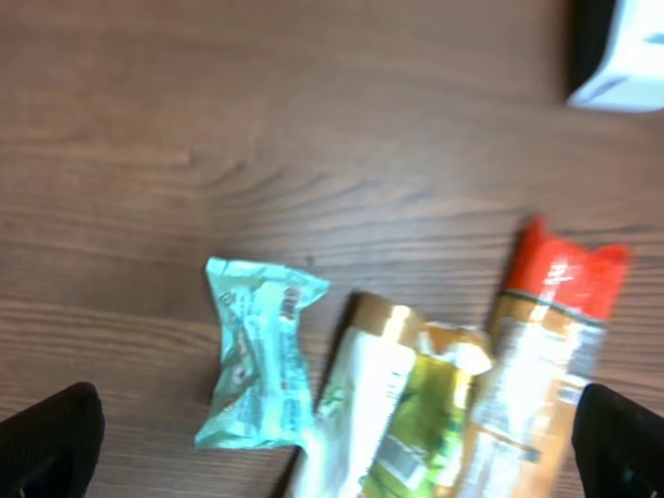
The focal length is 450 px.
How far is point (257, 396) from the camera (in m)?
0.292
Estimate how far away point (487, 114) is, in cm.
36.0
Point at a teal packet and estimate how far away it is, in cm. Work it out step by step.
Pixel: (263, 291)
Edges: (256, 447), (268, 263)
Apparent size = √((268 − 256)² + (447 − 263)²) = 184 px
Actual size ≈ 12.4 cm
Depth = focal length × actual size / apparent size = 450 × 12.4 / 184 = 30.3 cm
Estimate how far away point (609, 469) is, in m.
0.083
